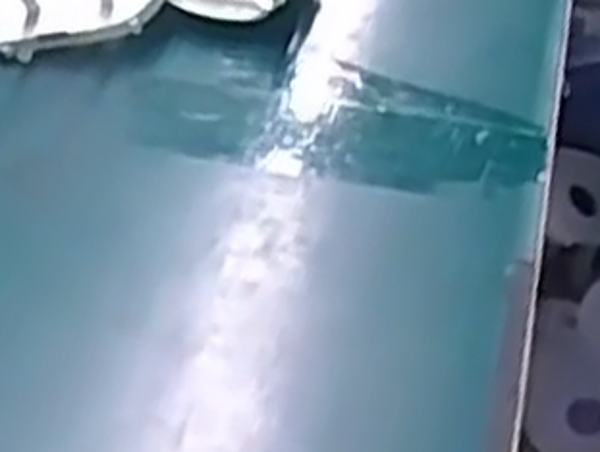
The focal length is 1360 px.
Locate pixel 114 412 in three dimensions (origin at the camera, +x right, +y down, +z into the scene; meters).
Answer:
(-0.063, 0.063, 0.463)

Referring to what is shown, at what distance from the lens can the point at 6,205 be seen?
0.522 metres

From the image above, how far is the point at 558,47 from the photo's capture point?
0.585m

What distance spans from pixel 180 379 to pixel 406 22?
8.04 inches

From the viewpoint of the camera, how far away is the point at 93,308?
48.9 cm

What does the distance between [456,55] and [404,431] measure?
183mm

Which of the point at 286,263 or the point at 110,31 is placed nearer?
the point at 286,263

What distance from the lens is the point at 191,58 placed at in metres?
0.578

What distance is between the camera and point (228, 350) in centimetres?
48.1

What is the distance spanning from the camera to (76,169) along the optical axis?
541mm

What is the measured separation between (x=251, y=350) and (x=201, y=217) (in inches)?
2.50

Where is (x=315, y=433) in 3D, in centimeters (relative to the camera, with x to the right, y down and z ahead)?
(0.5, 6.9, 46.1)

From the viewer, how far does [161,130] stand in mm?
555

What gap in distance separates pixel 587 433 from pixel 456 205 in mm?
341

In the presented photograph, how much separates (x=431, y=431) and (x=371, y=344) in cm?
4.0

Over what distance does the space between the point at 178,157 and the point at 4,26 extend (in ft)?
0.333

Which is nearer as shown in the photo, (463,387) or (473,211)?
(463,387)

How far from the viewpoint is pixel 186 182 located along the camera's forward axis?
0.533 m

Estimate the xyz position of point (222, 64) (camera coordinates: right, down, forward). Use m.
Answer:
(-0.033, -0.069, 0.577)

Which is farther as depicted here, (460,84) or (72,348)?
(460,84)

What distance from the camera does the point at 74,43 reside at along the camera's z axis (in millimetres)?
572
